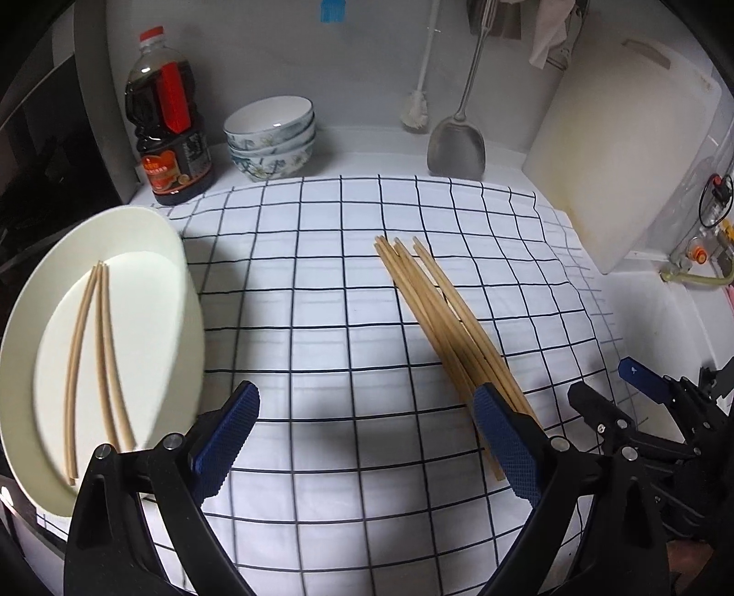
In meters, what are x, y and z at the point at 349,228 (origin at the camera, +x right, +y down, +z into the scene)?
(-0.019, -0.087, 0.301)

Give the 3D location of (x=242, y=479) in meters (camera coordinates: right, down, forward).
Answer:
(-0.089, 0.123, 0.160)

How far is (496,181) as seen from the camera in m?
0.414

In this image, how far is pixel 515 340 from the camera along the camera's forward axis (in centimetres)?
24.6

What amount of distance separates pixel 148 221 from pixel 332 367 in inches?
8.65

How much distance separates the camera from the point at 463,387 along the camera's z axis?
21.5cm

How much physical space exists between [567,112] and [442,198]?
0.309 meters

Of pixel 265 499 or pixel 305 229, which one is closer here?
pixel 265 499

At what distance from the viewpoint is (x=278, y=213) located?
0.971 ft

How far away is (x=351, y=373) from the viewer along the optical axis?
216 millimetres

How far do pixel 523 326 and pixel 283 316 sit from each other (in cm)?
23.2

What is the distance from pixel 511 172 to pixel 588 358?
38.1 centimetres

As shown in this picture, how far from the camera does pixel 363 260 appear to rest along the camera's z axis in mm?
279

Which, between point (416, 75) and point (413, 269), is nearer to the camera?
point (413, 269)

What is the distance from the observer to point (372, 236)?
0.974 feet

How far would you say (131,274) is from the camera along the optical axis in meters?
0.214

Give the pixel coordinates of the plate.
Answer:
[28, 413]

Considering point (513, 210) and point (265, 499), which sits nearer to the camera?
point (265, 499)
